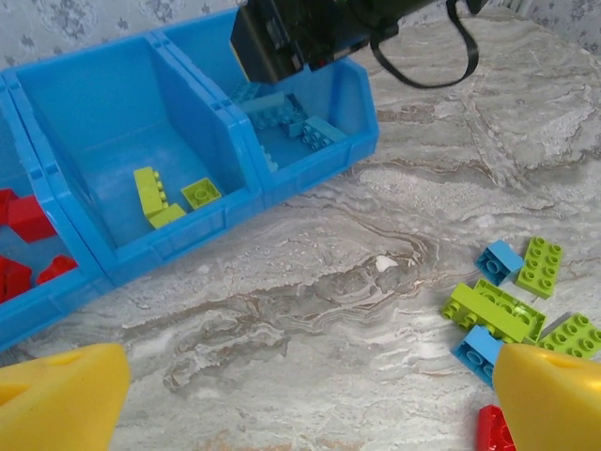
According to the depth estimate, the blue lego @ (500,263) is 35 cm from the camera.
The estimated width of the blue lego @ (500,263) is 3 cm.
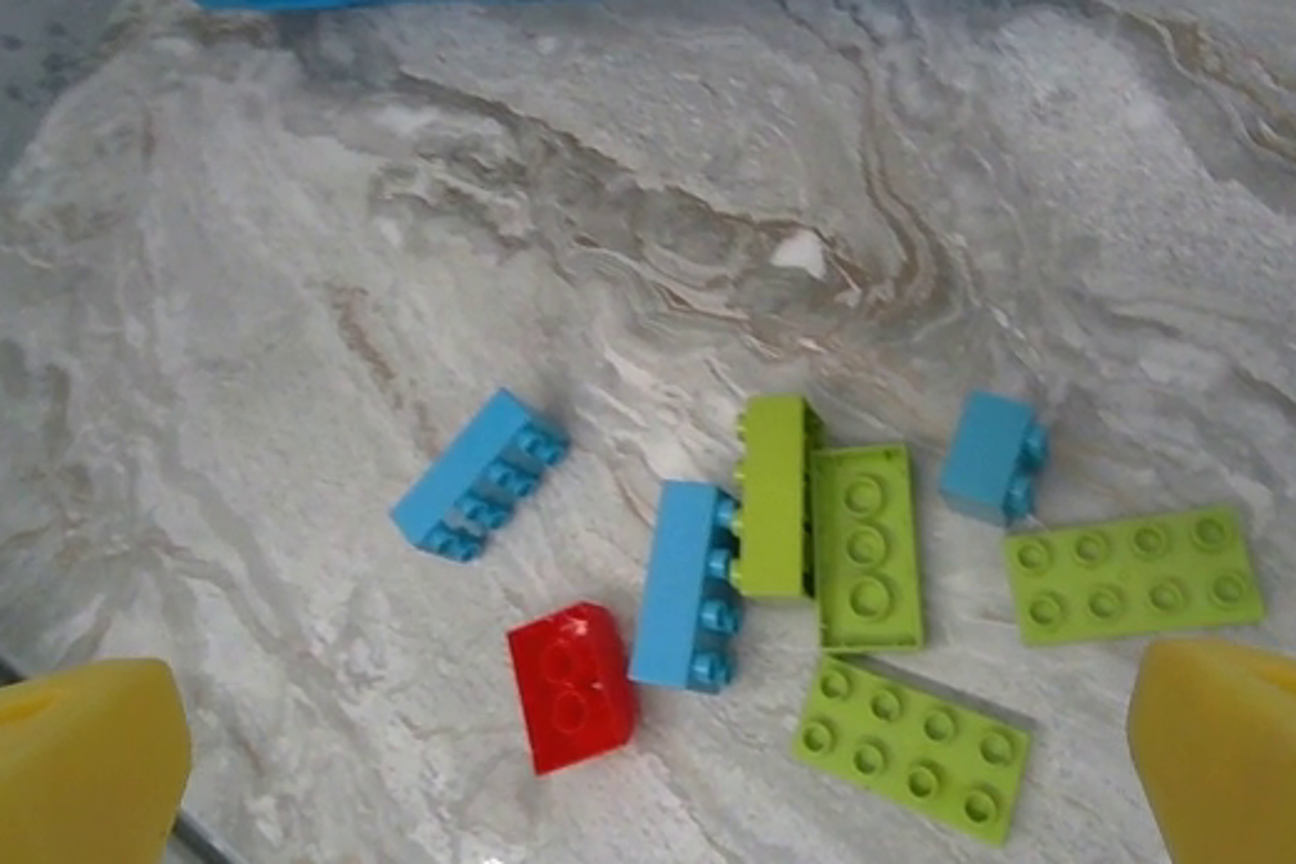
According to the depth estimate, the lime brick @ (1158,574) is 27 cm from the camera.
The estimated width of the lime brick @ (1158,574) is 3 cm.
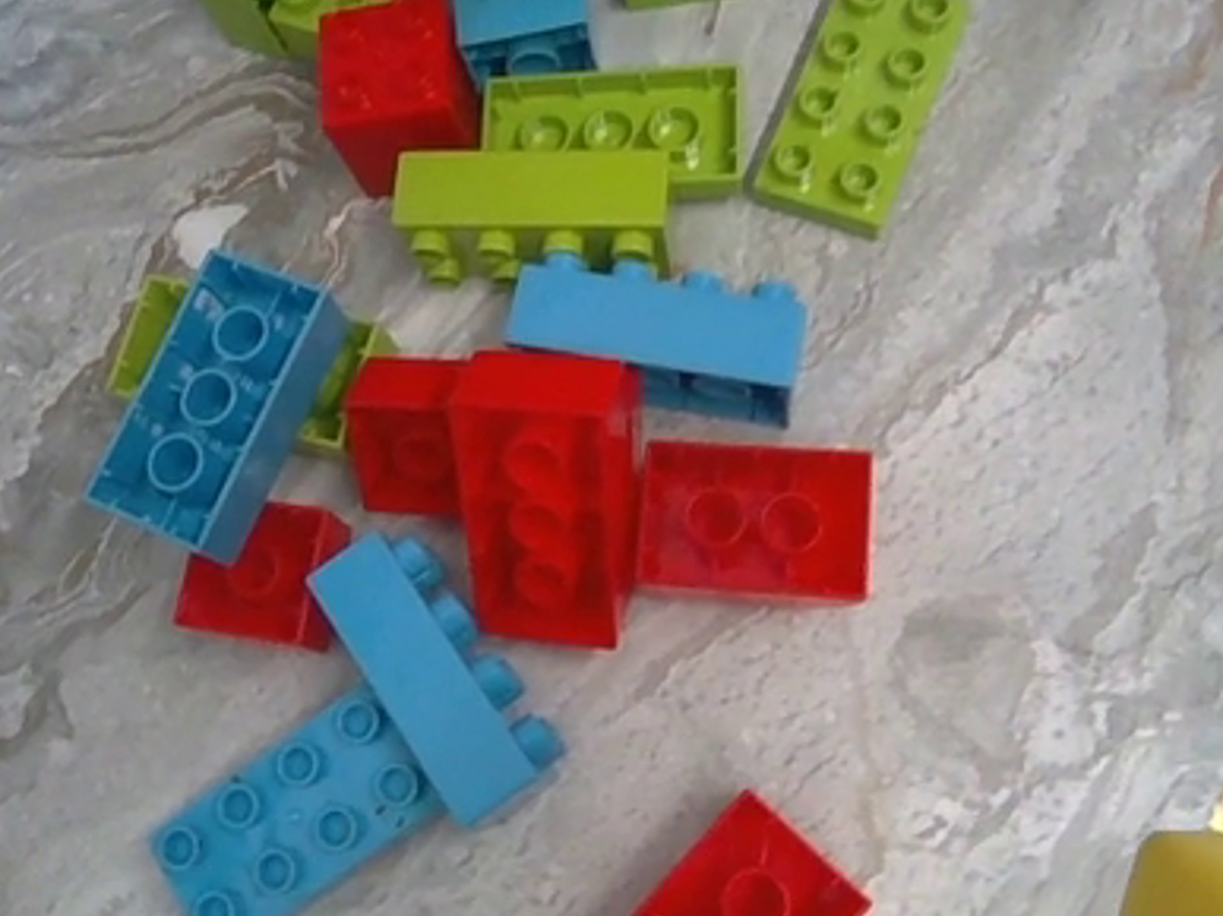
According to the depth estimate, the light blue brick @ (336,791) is 27 cm from the camera.
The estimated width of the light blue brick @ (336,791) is 3 cm.
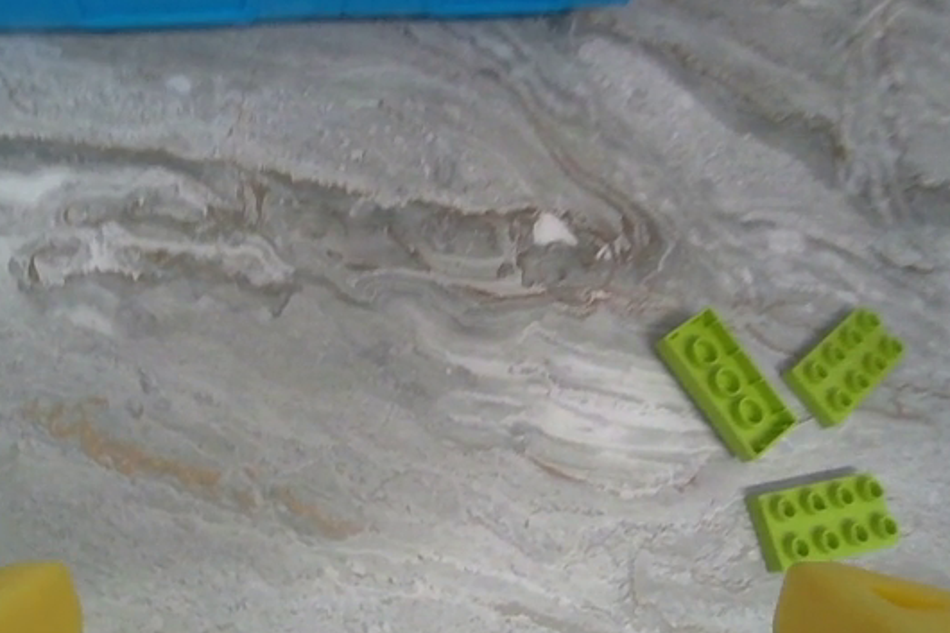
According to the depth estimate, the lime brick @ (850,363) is 33 cm from the camera.
